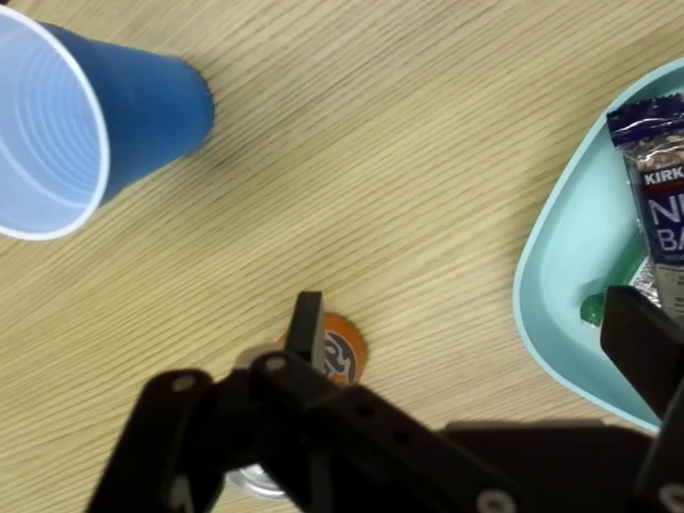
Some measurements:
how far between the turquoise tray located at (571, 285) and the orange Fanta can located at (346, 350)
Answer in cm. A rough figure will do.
approx 14 cm
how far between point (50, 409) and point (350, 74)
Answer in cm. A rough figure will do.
approx 35 cm
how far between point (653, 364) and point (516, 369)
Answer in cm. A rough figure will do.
approx 19 cm
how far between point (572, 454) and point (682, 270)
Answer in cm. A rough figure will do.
approx 19 cm
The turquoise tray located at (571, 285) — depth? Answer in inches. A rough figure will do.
Somewhere near 11 in.
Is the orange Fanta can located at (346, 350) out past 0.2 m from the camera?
Yes.
